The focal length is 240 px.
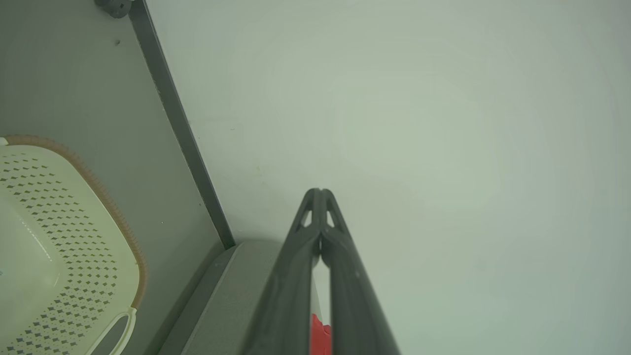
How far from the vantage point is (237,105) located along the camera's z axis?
0.585 meters

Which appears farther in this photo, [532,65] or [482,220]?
[482,220]

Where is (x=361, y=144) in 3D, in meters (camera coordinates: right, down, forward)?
(0.111, -0.104, 0.596)

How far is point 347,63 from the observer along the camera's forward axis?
51.7cm

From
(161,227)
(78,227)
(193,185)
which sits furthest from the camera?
(193,185)

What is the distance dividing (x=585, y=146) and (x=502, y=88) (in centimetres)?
23.4

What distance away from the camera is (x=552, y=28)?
0.436m

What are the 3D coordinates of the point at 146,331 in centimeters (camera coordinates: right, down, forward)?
(-41.2, 35.0, 55.6)

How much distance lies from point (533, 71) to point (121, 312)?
887 millimetres

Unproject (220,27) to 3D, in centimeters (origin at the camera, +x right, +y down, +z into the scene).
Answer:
(-20.7, -34.1, 50.4)

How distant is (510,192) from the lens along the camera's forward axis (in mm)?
570

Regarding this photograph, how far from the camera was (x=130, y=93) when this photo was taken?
53.3 centimetres

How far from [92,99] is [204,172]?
0.960 ft

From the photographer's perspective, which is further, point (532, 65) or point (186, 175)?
point (186, 175)

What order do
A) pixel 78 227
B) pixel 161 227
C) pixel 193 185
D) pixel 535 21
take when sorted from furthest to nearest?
pixel 193 185
pixel 161 227
pixel 535 21
pixel 78 227

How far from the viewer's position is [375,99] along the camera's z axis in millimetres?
548

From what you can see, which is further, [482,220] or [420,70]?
[482,220]

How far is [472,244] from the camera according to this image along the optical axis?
0.641 metres

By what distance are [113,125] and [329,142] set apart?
0.484 metres

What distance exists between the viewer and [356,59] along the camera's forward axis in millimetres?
513

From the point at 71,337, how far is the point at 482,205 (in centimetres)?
86.0

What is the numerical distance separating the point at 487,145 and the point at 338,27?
0.421 meters

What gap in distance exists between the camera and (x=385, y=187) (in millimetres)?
628
